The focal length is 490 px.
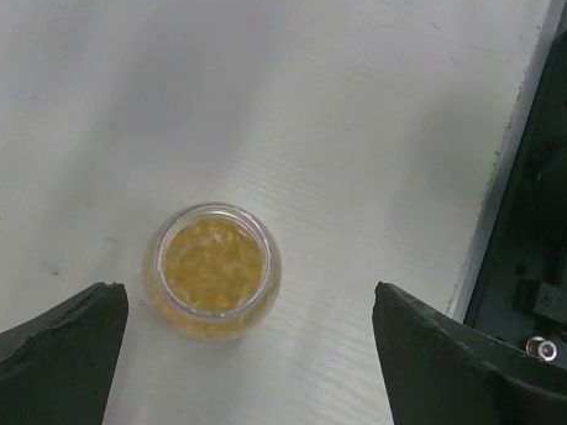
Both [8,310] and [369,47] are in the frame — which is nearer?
[8,310]

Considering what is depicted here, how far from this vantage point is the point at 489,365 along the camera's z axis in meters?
0.09

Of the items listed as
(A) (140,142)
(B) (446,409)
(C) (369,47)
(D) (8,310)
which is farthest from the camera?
(C) (369,47)

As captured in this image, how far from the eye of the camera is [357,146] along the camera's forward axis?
0.849ft

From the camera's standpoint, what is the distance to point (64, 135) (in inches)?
9.23

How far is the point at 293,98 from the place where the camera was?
25.9 cm

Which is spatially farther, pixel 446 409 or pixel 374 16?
pixel 374 16

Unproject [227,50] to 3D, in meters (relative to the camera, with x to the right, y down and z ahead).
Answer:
(-0.030, -0.086, 0.259)

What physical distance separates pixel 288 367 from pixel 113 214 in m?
0.11

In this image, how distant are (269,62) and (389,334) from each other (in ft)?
0.58

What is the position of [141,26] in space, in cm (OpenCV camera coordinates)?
(-7.5, -9.8, 25.4)

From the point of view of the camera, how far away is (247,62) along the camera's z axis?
259 millimetres

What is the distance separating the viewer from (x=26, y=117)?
233 millimetres

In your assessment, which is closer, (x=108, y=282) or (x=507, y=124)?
(x=108, y=282)

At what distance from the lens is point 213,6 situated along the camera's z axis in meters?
0.26

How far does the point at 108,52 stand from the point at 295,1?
0.346ft

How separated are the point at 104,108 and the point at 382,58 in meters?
0.15

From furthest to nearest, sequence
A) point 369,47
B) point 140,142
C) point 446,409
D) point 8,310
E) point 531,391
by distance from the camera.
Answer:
point 369,47 → point 140,142 → point 8,310 → point 446,409 → point 531,391

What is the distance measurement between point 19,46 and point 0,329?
0.14 m

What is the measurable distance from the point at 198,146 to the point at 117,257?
6.8 centimetres

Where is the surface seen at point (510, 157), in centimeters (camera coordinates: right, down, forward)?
(12.2, -2.9, 27.2)

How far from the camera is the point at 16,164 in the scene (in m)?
0.23

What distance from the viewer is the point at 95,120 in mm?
239
